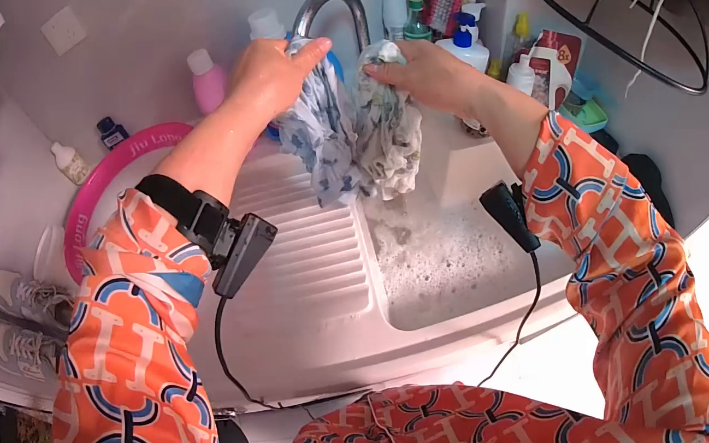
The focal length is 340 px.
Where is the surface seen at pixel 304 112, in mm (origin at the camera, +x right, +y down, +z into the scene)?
(-50, -110, 323)

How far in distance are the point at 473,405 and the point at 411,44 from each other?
1.124ft

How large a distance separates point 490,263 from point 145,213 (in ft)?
1.877

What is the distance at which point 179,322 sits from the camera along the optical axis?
0.600 ft

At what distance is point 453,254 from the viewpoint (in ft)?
2.007

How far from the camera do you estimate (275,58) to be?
0.254 meters

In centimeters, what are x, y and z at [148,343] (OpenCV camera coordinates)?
(-12.1, 7.3, 16.1)

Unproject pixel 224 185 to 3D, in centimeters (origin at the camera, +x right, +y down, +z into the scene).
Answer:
(-9.2, -2.6, 22.4)

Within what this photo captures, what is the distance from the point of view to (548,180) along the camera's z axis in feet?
0.748

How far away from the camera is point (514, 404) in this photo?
226mm

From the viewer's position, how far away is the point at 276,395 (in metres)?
0.415

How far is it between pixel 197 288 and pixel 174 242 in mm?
43

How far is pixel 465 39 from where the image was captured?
457mm

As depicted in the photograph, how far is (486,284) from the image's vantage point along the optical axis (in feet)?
1.884

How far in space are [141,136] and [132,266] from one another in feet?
1.929

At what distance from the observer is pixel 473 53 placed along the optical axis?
493 mm

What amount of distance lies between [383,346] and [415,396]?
12.1 centimetres
